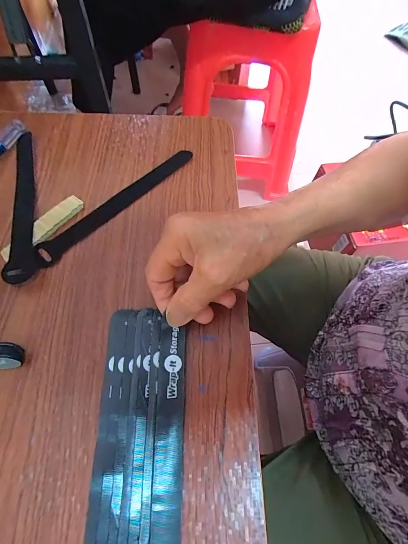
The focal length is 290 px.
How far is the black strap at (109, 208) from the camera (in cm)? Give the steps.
Edges: (38, 260), (192, 156)
True size ≈ 19.2 cm
Size in pixels = √((192 - 38)² + (260 - 156)²) = 186 px
Depth = focal length × true size / size in pixels = 290 × 19.2 / 186 = 29.9 cm
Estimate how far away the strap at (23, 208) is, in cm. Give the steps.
Edges: (31, 133), (13, 284)
True size ≈ 15.3 cm
Size in pixels = √((31 - 13)² + (284 - 133)²) = 152 px
Depth = focal length × true size / size in pixels = 290 × 15.3 / 152 = 29.2 cm
